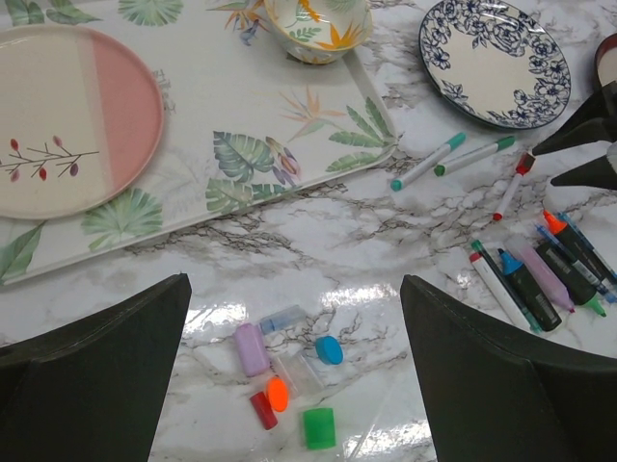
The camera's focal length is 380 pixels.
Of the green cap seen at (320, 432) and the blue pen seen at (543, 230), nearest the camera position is the green cap.
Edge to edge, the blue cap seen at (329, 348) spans 22 mm.
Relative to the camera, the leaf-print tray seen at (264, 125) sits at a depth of 411 mm.
